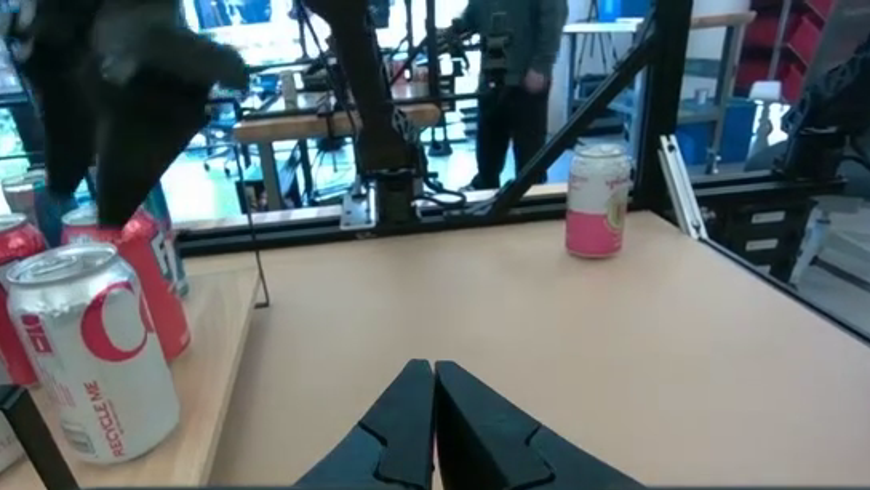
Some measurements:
**To make the white can at (603, 167)'s bounding box enclose the silver-and-red can at (77, 305) as well, do you extend it on the left or right side?**
left

**To stack the white can at (603, 167) on top of the silver-and-red can at (77, 305), which way across the picture must the white can at (603, 167) be moved, right or left?**
left

**If a depth cutoff kept only the closer of the silver-and-red can at (77, 305) and the white can at (603, 167), would the silver-and-red can at (77, 305) be kept?**
yes

